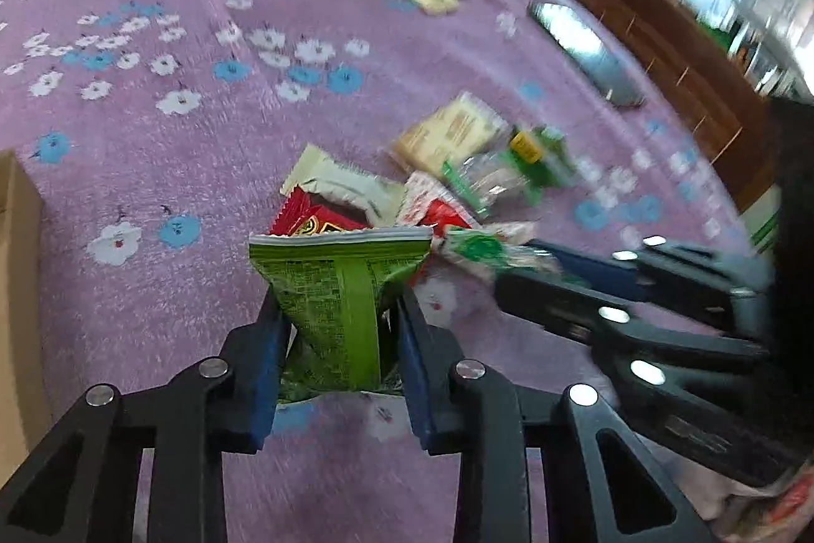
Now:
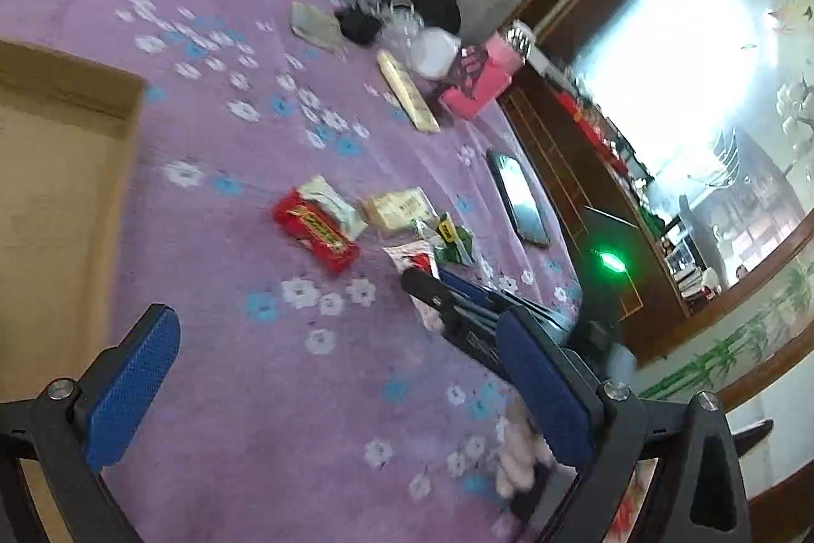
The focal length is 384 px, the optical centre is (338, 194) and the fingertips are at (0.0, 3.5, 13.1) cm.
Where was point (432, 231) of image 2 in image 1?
[505, 160]
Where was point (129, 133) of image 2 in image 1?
[5, 231]
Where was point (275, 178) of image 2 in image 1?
[246, 180]
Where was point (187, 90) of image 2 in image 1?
[99, 117]
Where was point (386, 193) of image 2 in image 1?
[419, 122]
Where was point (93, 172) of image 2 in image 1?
[0, 302]
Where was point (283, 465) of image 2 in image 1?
out of view
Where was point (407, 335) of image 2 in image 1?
[502, 343]
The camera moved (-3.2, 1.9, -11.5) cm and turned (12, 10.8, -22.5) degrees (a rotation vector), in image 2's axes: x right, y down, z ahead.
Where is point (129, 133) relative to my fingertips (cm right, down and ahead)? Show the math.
In image 1: (5, 231)
Lens distortion: too large to triangulate
Estimated depth ≈ 20.6 cm
Right of the camera ≈ -12.7 cm
Down from the camera ≈ -3.7 cm
From the fingertips = (right, down, depth) − fingertips = (-12.7, -3.7, 20.6) − (0.0, 3.5, 13.1) = (-12.7, -7.2, 7.5) cm
Between the fingers? no
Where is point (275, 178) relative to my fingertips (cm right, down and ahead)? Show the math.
In image 1: (246, 180)
Lens distortion: small
With the camera's turn undone = (246, 180) rotated by (-12, -10.8, 22.5) degrees = (163, 209)
Parallax in x = 163 − 275 = -112 px
Pixels from centre = 163 − 338 = -175 px
Depth = (focal length × move right − pixels from centre × move ahead) ÷ parallax = (384 × (-3.2) − (-175) × (-11.5)) ÷ (-112) = (-1228.8 − 2012.5) ÷ (-112) = -3241.3 ÷ (-112) = 28.9 cm
Right of the camera = (x − centre x) × depth ÷ focal length = (275 − 338) × 28.9 ÷ 384 = -4.7 cm
Down from the camera = (y − centre y) × depth ÷ focal length = (178 − 194) × 28.9 ÷ 384 = -1.2 cm
From the fingertips = (right, down, depth) − fingertips = (-4.7, -1.2, 28.9) − (0.0, 3.5, 13.1) = (-4.7, -4.7, 15.8) cm
Between the fingers? no
